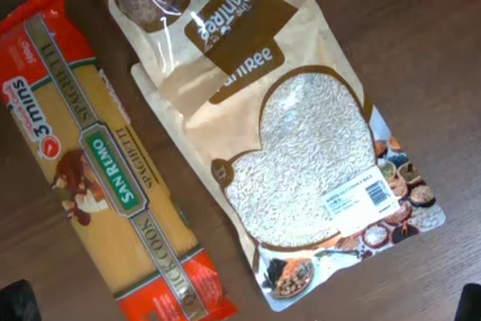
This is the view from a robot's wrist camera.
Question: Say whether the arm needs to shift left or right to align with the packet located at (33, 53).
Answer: left

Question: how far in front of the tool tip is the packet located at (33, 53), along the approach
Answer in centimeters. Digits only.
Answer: 27.0

